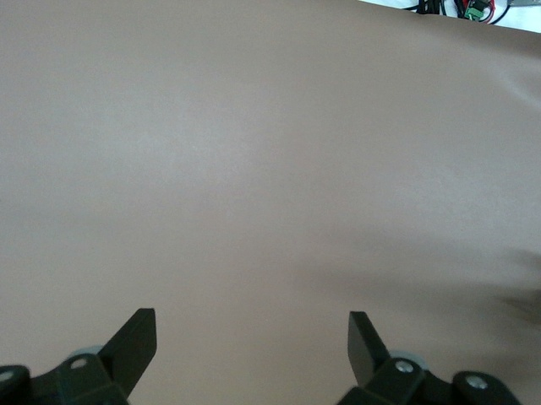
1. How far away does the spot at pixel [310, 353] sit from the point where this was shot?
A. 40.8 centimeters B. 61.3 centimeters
B. 61.3 centimeters
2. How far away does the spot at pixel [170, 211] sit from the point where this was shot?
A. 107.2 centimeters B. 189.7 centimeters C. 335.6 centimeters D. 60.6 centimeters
D. 60.6 centimeters
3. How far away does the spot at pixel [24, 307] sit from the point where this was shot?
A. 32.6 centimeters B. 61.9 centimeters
B. 61.9 centimeters
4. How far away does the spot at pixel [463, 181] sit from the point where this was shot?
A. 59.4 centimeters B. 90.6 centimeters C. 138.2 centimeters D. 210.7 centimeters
A. 59.4 centimeters
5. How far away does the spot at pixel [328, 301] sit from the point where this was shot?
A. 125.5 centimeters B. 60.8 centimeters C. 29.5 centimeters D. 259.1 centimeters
B. 60.8 centimeters
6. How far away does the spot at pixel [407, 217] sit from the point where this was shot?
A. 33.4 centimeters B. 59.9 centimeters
B. 59.9 centimeters
